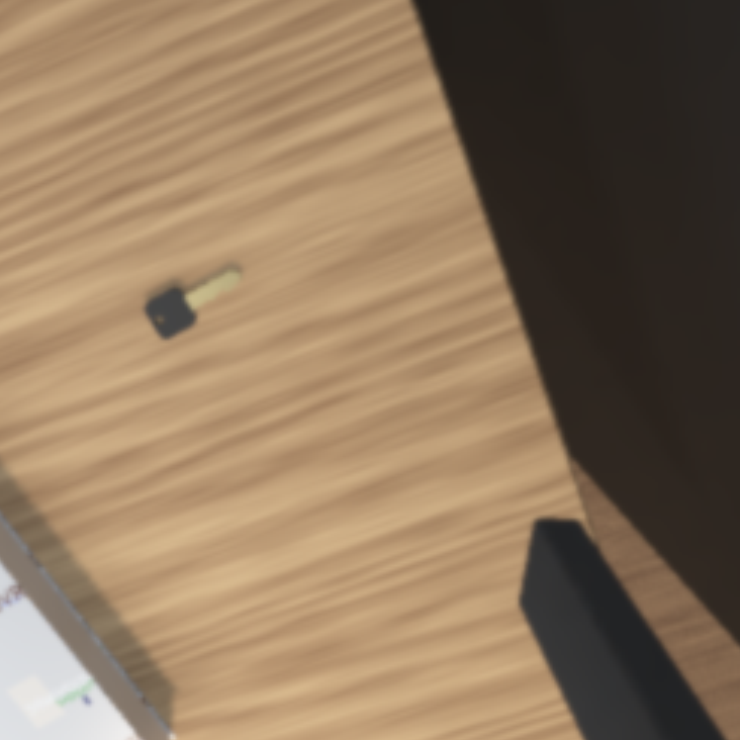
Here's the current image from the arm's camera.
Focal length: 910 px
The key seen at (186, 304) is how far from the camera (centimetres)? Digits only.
39.9

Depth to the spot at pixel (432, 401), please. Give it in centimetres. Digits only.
43.2

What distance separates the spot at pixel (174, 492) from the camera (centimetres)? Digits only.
42.9

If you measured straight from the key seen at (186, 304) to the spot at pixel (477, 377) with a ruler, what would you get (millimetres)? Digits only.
137

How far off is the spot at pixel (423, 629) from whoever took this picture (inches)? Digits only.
18.4

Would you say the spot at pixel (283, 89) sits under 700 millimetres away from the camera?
yes

